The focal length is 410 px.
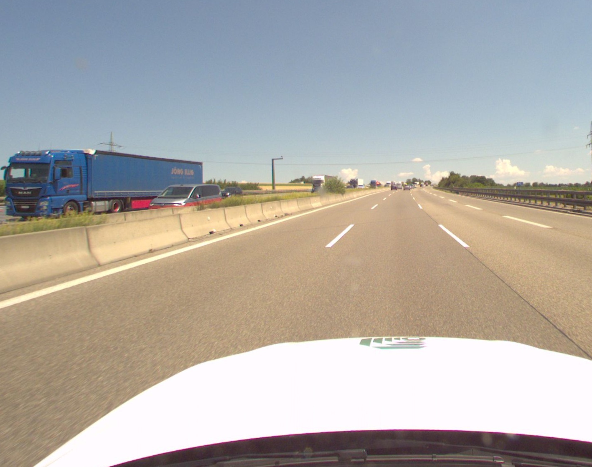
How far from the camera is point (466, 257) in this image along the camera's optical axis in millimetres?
8136

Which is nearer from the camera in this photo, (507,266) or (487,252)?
(507,266)

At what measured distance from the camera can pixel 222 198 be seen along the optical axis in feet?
84.6

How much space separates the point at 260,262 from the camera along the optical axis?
871cm

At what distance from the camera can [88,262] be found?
9013 mm

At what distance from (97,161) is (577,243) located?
26.5 meters

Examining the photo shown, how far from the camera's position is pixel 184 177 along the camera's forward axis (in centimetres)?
3692

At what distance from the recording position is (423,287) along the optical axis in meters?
5.91

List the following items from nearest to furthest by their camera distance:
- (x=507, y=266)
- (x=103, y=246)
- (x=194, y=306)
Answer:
(x=194, y=306) < (x=507, y=266) < (x=103, y=246)

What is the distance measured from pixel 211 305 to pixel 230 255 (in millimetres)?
4063

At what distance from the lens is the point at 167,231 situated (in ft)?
39.2

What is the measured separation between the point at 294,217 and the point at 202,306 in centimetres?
1567

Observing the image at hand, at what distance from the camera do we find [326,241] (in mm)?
11605

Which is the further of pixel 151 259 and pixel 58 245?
pixel 151 259

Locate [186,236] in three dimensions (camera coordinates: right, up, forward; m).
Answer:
(-2.93, 0.00, 12.60)

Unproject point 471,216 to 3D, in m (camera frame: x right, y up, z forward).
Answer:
(8.60, 0.72, 18.62)

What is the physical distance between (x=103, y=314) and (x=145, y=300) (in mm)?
702

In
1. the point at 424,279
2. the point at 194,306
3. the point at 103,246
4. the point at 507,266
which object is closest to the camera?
the point at 194,306

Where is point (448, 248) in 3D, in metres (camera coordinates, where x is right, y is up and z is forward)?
(3.76, -0.40, 9.47)

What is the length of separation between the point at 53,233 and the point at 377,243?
6780 millimetres

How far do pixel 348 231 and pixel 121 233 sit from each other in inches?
264

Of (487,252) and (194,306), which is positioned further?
(487,252)

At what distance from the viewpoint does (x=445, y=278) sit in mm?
6365
